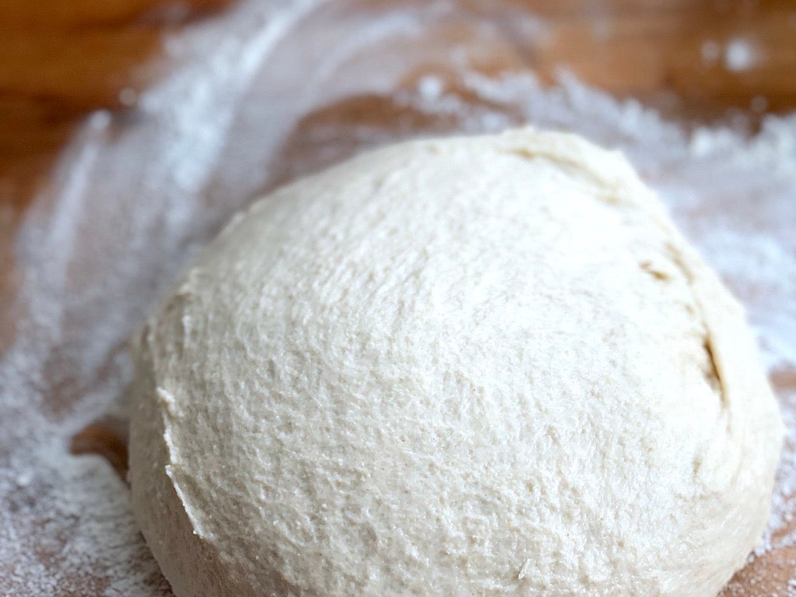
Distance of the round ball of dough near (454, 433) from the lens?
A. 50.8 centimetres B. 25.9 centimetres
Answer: A
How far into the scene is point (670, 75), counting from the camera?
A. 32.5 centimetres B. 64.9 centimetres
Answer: B
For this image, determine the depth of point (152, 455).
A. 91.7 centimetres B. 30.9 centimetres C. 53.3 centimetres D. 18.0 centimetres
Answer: C
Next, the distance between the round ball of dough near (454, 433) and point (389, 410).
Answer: 1.9 centimetres
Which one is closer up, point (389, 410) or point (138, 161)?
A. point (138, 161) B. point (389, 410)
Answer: B
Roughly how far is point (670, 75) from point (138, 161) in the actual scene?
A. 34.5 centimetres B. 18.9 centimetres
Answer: B
